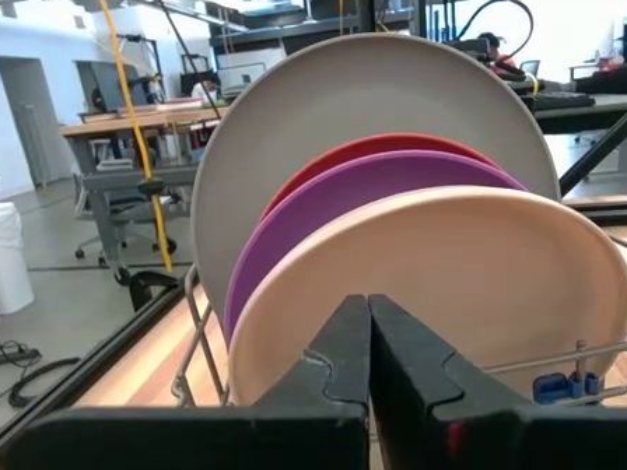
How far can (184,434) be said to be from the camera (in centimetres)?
3.5

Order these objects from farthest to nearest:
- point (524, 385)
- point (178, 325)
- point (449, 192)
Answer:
1. point (178, 325)
2. point (524, 385)
3. point (449, 192)

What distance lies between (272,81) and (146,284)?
1.428 feet

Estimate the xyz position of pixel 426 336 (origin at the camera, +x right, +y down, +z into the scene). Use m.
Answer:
(0.020, 0.018, 0.080)

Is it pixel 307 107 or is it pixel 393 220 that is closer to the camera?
pixel 393 220

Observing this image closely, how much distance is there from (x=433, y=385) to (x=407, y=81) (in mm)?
291

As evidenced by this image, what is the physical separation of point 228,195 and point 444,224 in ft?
0.63

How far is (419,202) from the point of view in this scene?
167 mm

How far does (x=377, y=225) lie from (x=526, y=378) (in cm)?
11.8

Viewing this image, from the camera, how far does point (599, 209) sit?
31.03 inches

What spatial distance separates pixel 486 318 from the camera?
203 mm

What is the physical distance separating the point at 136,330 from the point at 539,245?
484 mm

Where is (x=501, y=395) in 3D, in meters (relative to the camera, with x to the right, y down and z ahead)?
(0.026, 0.022, 0.060)

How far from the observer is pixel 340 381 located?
64mm

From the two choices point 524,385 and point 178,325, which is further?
point 178,325

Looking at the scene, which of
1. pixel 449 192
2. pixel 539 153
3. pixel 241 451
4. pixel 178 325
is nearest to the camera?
pixel 241 451

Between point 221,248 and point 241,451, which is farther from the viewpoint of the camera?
point 221,248

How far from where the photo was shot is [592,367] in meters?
0.21

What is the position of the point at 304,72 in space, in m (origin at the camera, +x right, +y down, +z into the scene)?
(-0.006, -0.114, 0.318)

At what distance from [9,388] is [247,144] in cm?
236.2

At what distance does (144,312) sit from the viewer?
1.907 feet

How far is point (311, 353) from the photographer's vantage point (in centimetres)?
7.4

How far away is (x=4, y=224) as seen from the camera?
2.81 metres
